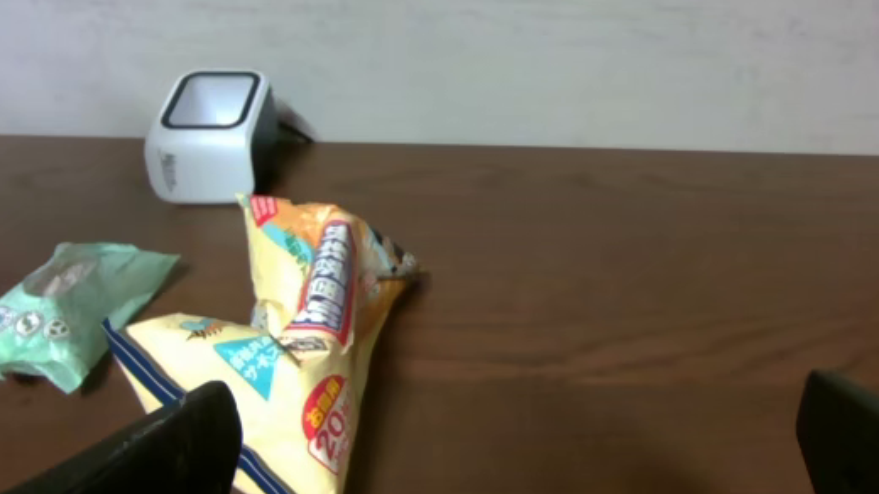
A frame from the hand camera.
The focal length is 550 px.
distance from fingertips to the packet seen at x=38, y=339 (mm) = 317
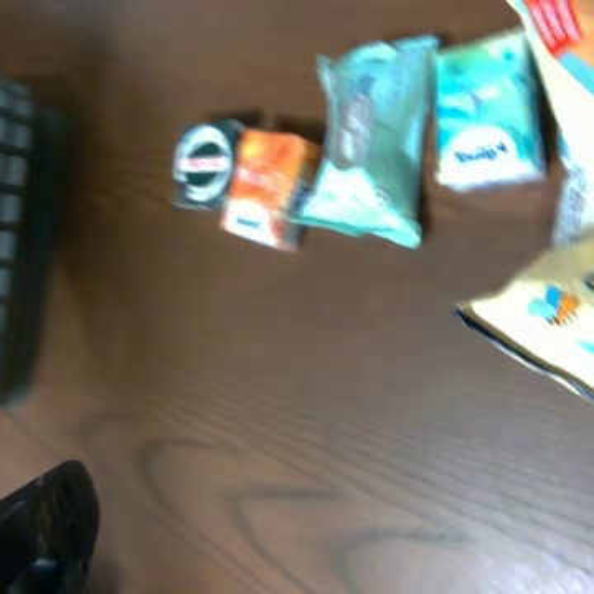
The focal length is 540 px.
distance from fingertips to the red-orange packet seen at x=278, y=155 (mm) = 287
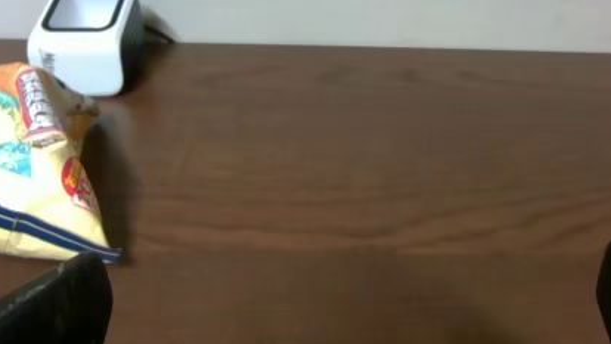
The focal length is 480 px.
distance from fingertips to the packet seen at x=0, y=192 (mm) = 285
